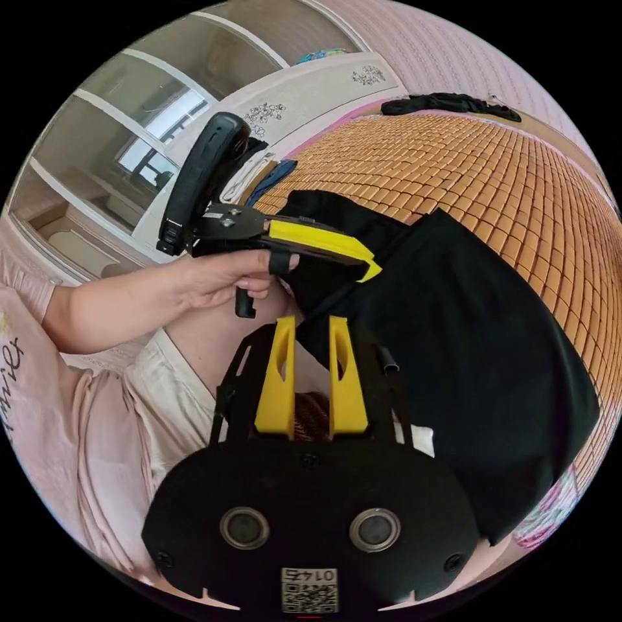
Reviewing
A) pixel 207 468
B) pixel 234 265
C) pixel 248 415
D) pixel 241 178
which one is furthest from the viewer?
pixel 241 178

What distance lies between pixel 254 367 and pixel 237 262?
0.104 meters

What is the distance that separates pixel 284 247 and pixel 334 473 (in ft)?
0.498

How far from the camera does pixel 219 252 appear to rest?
0.144 meters

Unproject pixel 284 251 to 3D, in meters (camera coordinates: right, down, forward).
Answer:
(-0.023, -0.056, 0.148)

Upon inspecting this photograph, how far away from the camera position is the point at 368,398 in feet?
0.220

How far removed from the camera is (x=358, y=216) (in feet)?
1.002

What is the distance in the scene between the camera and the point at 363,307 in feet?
0.821

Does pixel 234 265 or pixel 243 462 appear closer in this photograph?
pixel 243 462

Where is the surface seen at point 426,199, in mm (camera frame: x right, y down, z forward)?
(213, -221, 257)

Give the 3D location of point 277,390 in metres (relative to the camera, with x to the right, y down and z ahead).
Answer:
(-0.014, 0.030, 0.072)

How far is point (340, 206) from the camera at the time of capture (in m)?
0.333

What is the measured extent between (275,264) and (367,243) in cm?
19.4

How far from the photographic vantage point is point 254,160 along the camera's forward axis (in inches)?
20.45

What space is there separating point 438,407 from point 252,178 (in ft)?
2.764

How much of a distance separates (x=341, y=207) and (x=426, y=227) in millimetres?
179

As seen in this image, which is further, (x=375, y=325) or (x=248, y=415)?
(x=375, y=325)

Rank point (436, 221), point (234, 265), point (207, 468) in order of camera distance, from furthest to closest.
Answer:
point (436, 221) → point (234, 265) → point (207, 468)

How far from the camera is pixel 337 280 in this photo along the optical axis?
27.1cm

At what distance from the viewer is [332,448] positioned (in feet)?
0.153

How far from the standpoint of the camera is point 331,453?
1.78 inches

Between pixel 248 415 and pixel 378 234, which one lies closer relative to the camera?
pixel 248 415

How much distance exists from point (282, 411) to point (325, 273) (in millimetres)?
249
